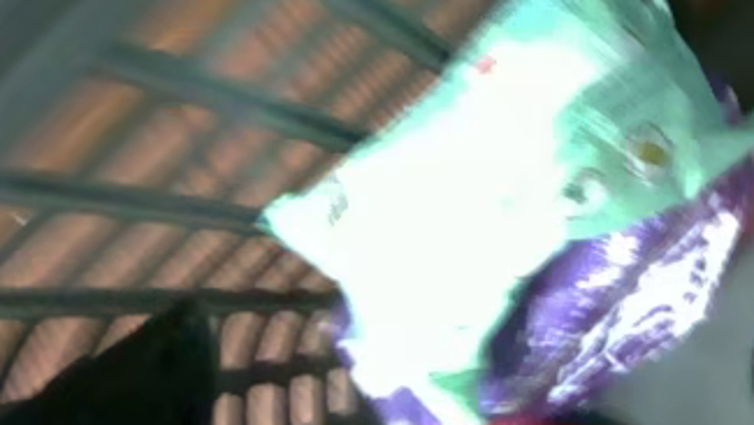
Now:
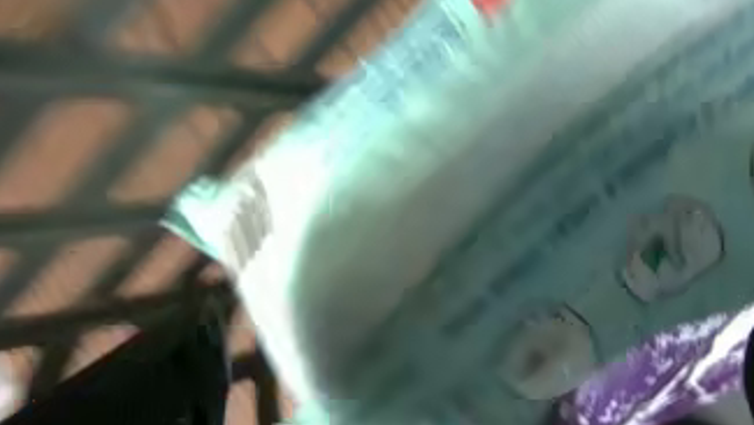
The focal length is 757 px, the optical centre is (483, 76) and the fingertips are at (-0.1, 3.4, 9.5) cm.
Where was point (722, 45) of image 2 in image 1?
[604, 92]
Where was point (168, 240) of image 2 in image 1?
[247, 248]
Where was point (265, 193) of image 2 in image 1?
[342, 186]
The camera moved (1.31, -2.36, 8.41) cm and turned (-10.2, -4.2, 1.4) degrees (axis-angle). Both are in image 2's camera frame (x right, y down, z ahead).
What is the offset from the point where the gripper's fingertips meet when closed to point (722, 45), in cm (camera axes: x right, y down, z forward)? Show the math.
Same point in image 1: (604, 92)
Lens distortion: small
Corrected for the turn = (604, 92) rotated by (10.2, 4.2, -1.4) degrees = (662, -48)
Parallax in y = -48 - 45 = -93 px
Pixels from centre = -48 - 76 = -124 px
Depth = (focal length · move down - pixels from centre · move ahead) / parallax = (757 · (-2.36) - (-124) · 8.41) / (-93) = (-1786.52 - (-1042.84)) / (-93) = -743.68 / (-93) = 8.0 cm
Right of the camera = (x - centre x) · depth / focal length = (722 - 483) · 8.0 / 757 = 2.5 cm
Down from the camera = (y - centre y) · depth / focal length = (45 - 76) · 8.0 / 757 = -0.3 cm
Offset = (right, down, depth) - fingertips = (2.5, -0.3, 8.0) - (-0.1, 3.4, 9.5) = (2.6, -3.7, -1.5) cm
Between the fingers? no
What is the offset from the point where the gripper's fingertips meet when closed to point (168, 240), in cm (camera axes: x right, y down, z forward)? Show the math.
Same point in image 1: (247, 248)
Lens distortion: small
Corrected for the turn = (247, 248) rotated by (10.2, 4.2, -1.4) degrees = (314, 113)
Parallax in x = 314 - 168 = 146 px
Pixels from centre = 314 - 483 = -169 px
Depth = (focal length · move right - pixels from centre · move ahead) / parallax = (757 · 1.31 - (-169) · 8.41) / 146 = (991.67 - (-1421.29)) / 146 = 2412.96 / 146 = 16.5 cm
Right of the camera = (x - centre x) · depth / focal length = (168 - 483) · 16.5 / 757 = -6.9 cm
Down from the camera = (y - centre y) · depth / focal length = (240 - 76) · 16.5 / 757 = 3.6 cm
Offset = (right, down, depth) - fingertips = (-6.9, 3.6, 16.5) - (-0.1, 3.4, 9.5) = (-6.8, 0.2, 7.0) cm
Between the fingers? no
